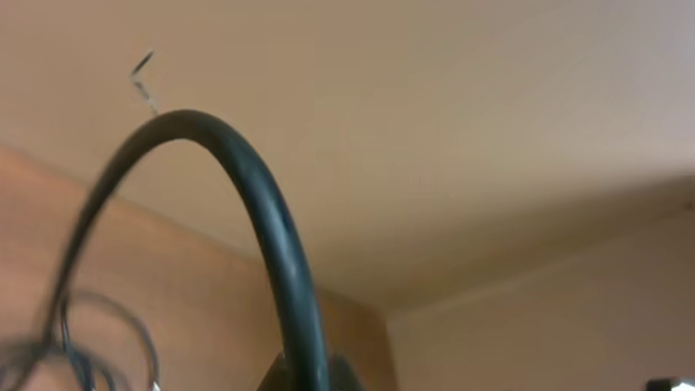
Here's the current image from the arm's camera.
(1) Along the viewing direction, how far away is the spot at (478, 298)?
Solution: Depth: 101.8 cm.
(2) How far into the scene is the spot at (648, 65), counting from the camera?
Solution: It's 59.9 cm away.
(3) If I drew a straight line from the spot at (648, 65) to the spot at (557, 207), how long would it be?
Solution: The distance is about 29.3 cm.
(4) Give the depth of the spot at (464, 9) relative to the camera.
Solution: The camera is 48.9 cm from the spot at (464, 9).
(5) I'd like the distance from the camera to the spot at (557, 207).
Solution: About 83.3 cm from the camera.
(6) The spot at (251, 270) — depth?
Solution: Roughly 79.3 cm.
